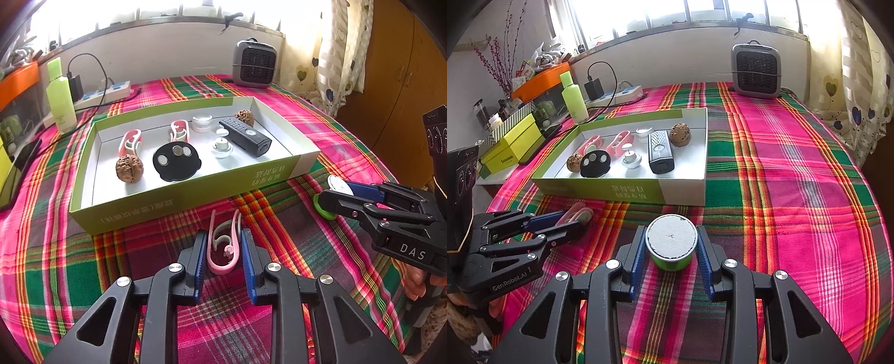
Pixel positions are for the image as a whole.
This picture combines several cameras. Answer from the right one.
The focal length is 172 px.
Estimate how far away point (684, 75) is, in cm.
51.9
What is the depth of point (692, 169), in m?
0.191
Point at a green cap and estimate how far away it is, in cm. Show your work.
Location: (670, 243)
Edge pixels: (645, 232), (694, 251)
Span in the image = √((694 - 645)² + (251 - 232)²) = 53 px
Real span ≈ 3.4 cm
Distance from the camera = focal length · real span / span in the image = 172 · 3.4 / 53 = 11.0 cm
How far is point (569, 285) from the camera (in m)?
0.061
